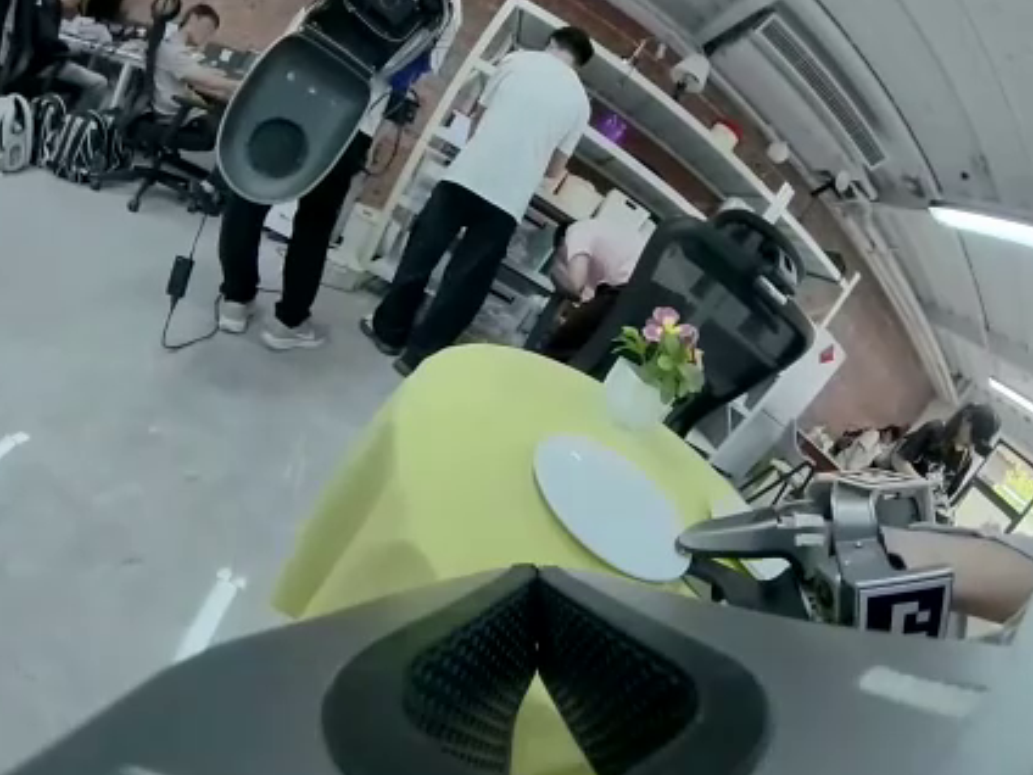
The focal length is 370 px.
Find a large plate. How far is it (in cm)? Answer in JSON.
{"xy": [607, 505], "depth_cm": 27.5}
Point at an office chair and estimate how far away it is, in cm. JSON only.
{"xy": [736, 303], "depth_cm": 75.7}
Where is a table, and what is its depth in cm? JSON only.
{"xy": [420, 486], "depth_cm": 20.2}
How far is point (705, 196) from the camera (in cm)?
238.4
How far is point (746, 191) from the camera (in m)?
2.040
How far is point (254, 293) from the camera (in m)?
1.164
